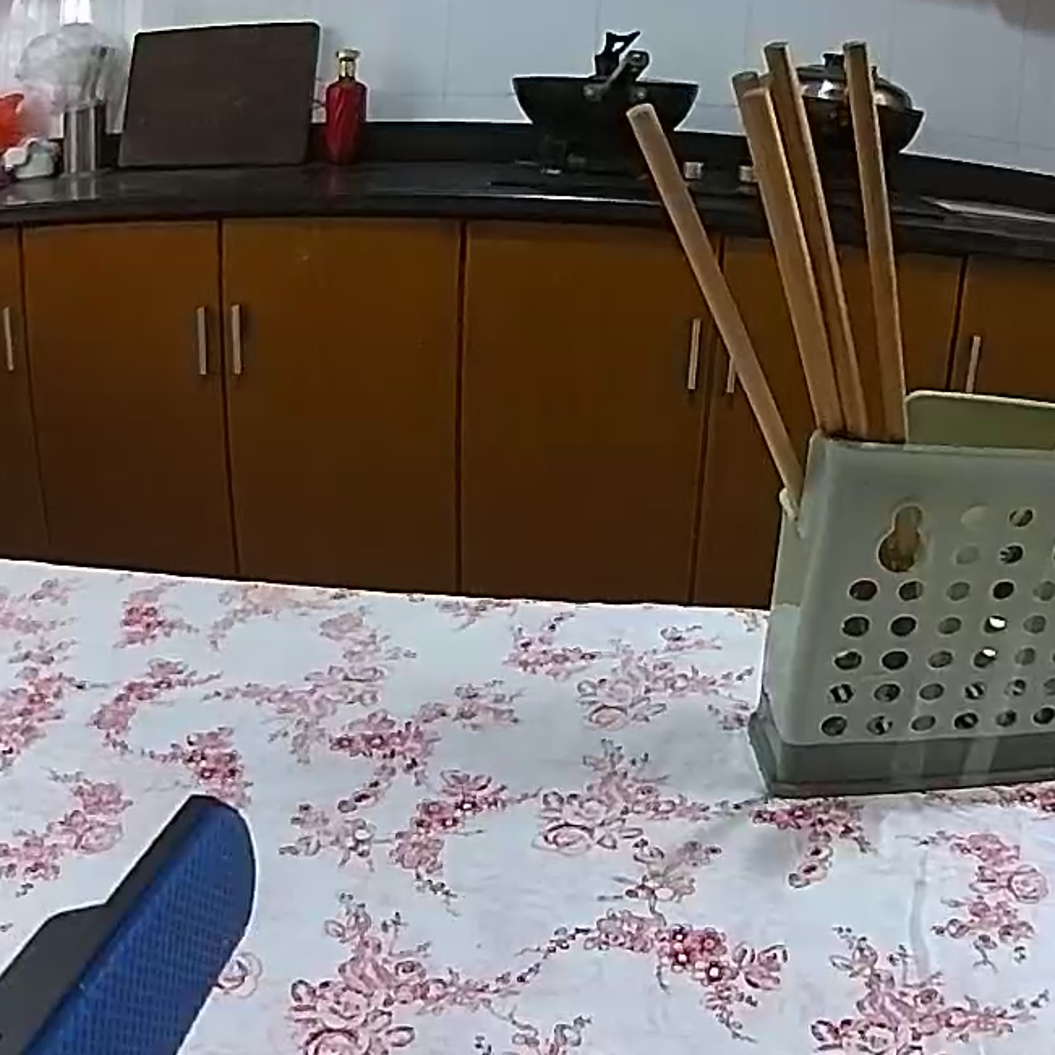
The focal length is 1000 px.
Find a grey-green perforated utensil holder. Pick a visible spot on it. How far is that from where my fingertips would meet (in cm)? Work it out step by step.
Where the fingertips would meet: pixel (667, 773), depth ≈ 13.1 cm
Grey-green perforated utensil holder: pixel (947, 580), depth ≈ 34.0 cm
Forward = object depth - fingertip depth = 34.0 - 13.1 = 20.9 cm
Right of the fingertips ≈ 9.7 cm
Down from the fingertips ≈ -1.1 cm
Straight-line distance = sqrt(forward^2 + right^2 + down^2) = sqrt(20.9^2 + 9.7^2 + (-1.1)^2) = 23.1 cm
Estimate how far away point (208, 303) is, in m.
1.395
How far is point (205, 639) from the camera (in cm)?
42.3
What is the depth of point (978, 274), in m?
1.469
